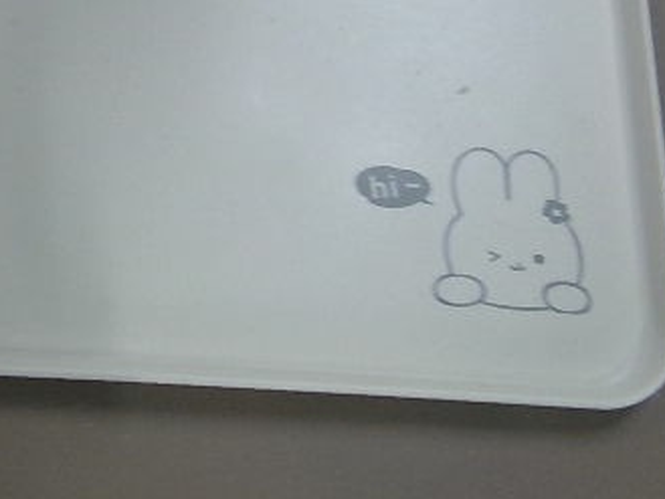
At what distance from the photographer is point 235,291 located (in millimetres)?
327

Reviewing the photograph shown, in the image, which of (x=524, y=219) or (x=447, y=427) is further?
(x=524, y=219)

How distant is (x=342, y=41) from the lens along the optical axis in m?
0.37

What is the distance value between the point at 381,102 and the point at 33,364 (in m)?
0.16

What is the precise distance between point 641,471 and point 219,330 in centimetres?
15.9

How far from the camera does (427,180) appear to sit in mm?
356

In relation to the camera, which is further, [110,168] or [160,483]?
[110,168]

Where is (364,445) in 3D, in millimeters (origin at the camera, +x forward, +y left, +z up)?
(323, -11, -67)

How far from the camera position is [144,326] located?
0.32m

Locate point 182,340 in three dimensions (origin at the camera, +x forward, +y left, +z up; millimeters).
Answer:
(318, 51, -31)

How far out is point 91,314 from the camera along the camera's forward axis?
314 millimetres

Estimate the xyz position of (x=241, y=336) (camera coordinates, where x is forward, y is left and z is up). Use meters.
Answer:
(0.323, 0.031, -0.030)

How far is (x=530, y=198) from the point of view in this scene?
0.36m

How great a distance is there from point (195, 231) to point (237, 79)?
0.204 feet

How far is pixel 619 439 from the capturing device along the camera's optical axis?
34.4 centimetres

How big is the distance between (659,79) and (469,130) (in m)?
0.09

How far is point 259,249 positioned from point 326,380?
0.174 ft

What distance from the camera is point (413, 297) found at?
1.119ft

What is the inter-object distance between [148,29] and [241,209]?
78 mm

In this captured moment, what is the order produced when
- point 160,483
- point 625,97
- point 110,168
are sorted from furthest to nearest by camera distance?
1. point 625,97
2. point 110,168
3. point 160,483

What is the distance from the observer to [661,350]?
0.35m

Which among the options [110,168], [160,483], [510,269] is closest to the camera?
[160,483]
